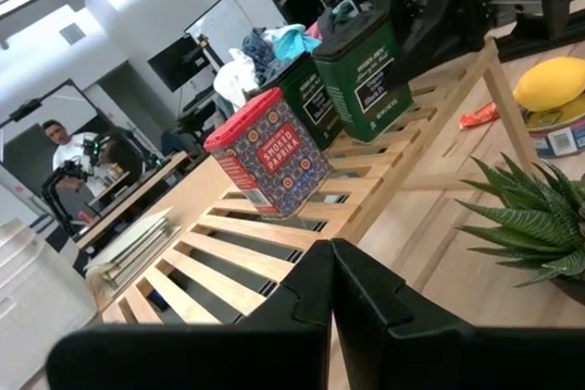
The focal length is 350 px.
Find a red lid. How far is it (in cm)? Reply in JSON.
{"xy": [253, 110], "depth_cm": 26.3}
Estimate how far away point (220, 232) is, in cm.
36.6
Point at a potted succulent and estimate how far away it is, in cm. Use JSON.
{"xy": [562, 233], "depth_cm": 22.9}
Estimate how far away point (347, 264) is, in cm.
8.4
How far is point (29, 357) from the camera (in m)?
0.891
